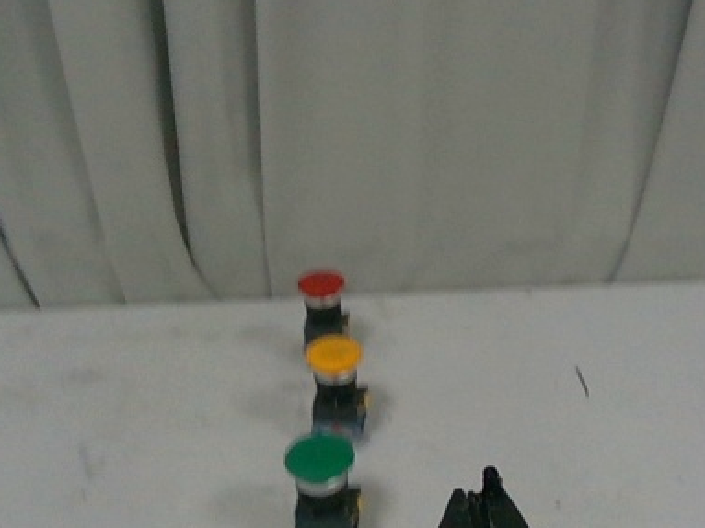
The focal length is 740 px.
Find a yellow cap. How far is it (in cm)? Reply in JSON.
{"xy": [332, 355], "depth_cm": 48.7}
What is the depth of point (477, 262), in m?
0.698
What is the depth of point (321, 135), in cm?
61.1
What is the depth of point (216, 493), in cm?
48.5
